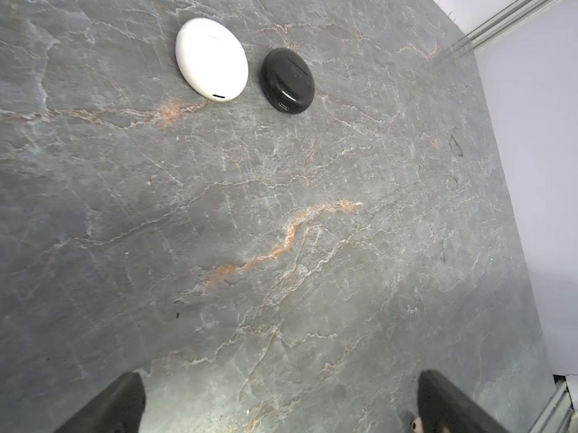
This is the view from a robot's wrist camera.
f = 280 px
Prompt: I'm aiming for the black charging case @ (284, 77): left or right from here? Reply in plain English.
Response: To reach the black charging case @ (284, 77), the hand has to go right.

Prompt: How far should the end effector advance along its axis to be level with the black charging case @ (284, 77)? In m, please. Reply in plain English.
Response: The axial distance from the jaws to the black charging case @ (284, 77) is 0.182 m.

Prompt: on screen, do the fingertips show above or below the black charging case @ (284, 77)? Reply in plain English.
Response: The fingertips appear below the black charging case @ (284, 77) in the photo.

